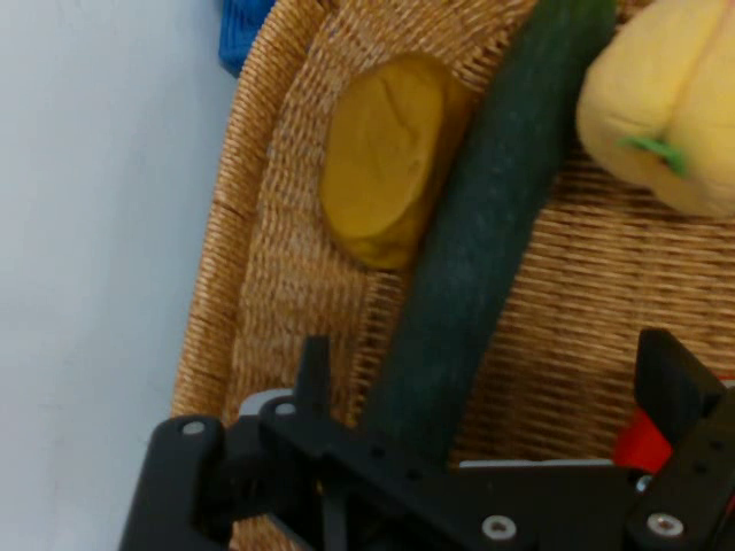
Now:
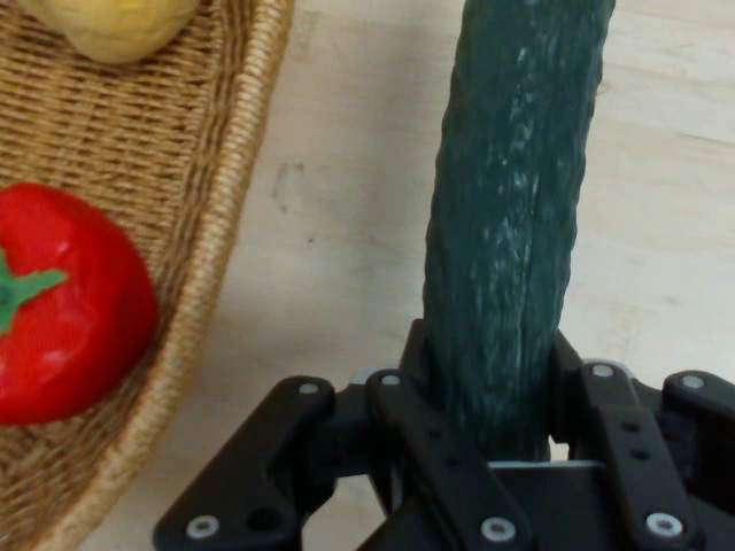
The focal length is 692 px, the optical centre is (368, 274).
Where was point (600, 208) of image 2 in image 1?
out of view
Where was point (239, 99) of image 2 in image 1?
out of view
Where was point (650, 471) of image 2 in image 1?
on the gripper
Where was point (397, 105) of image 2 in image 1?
out of view
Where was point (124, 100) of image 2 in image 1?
[701, 245]
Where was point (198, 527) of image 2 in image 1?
on the gripper
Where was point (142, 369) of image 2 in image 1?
out of view
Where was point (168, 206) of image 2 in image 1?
out of view
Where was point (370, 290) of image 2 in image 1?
out of view
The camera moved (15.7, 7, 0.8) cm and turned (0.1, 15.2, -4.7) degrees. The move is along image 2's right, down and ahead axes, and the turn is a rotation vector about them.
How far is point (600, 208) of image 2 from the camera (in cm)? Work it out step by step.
Match in image 1: out of view, so can't triangulate
Depth by eye ≈ 26.9 cm
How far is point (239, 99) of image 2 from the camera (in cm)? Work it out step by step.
Match in image 1: out of view, so can't triangulate
Depth by eye ≈ 21.0 cm
